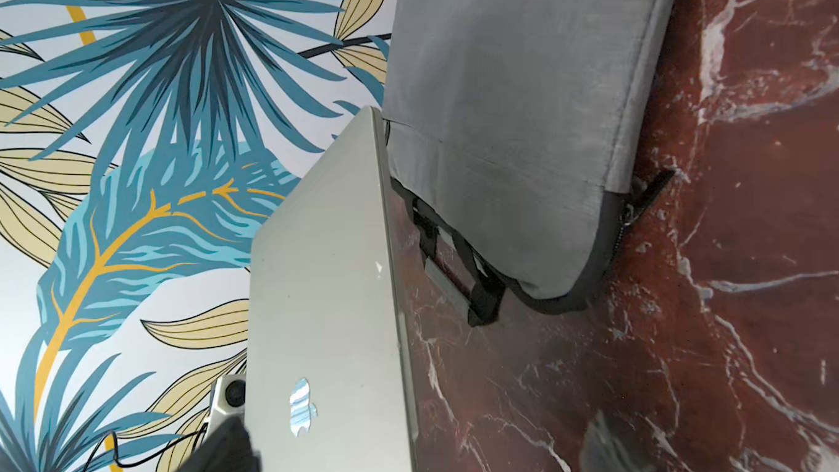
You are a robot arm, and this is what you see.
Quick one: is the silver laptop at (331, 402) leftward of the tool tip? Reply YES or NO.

YES

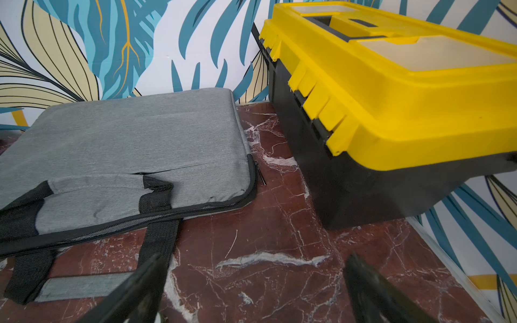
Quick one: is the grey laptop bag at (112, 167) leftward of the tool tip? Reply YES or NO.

YES

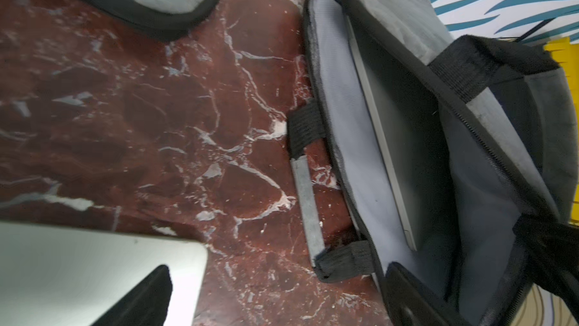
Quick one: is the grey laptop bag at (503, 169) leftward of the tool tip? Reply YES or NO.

NO

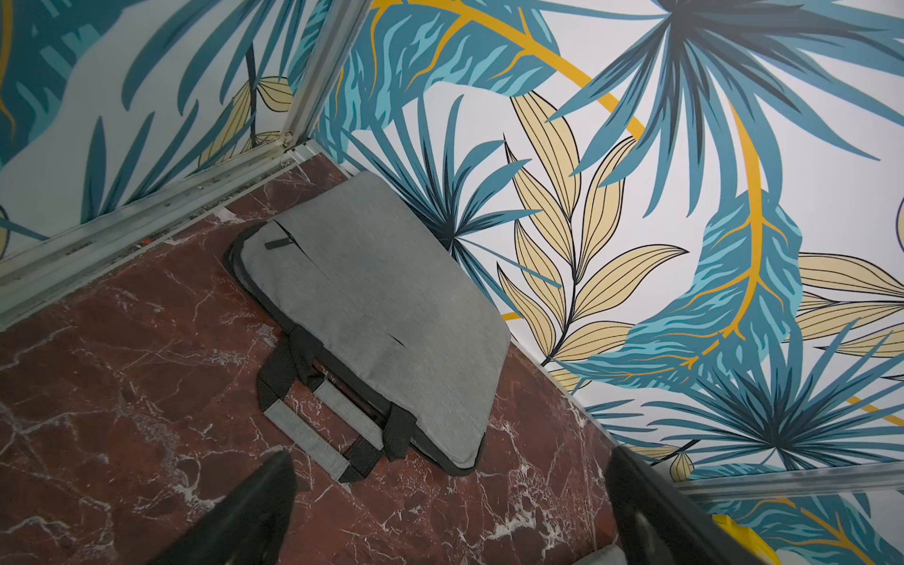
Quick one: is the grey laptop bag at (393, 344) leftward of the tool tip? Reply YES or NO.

YES

